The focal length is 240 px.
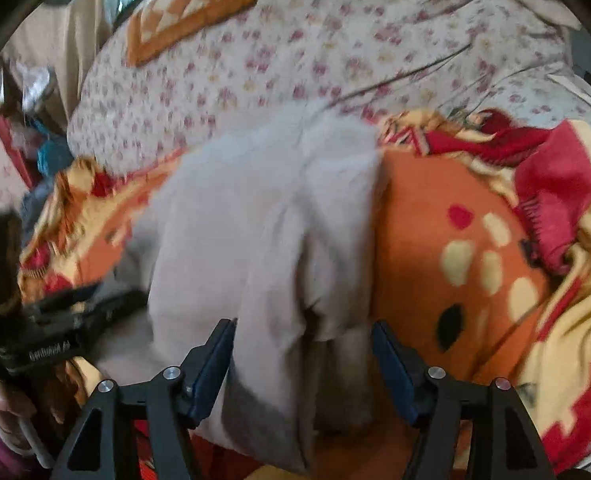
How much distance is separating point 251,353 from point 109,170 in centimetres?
83.2

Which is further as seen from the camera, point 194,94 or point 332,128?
point 194,94

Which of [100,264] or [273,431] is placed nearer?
[273,431]

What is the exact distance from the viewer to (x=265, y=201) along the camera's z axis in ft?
0.459

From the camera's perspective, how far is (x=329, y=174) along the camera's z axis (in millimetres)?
144

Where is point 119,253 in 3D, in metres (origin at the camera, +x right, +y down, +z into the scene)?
(-0.254, 0.013, 0.289)

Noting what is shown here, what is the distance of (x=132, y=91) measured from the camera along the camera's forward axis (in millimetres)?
498

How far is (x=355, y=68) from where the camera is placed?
0.349 metres

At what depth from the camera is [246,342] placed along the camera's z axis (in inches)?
3.47

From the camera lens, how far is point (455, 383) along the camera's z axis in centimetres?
5.8

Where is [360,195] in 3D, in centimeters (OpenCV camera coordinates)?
(3.7, -2.6, 13.5)

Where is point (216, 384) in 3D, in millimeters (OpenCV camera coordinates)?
(-30, 53, 75)

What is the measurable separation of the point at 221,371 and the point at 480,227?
0.207 m

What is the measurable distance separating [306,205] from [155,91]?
640mm

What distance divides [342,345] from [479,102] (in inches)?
18.54

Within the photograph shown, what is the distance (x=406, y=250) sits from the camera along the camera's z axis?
172mm

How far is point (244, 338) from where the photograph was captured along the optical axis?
0.089 m

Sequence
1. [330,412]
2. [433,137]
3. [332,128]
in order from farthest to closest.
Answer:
[433,137] > [332,128] > [330,412]

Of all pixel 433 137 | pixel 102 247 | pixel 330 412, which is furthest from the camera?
pixel 102 247

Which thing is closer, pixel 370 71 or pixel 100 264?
pixel 100 264

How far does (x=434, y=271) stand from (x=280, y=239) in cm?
11.5

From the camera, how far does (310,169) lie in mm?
149

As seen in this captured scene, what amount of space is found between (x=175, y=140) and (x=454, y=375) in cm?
63.4
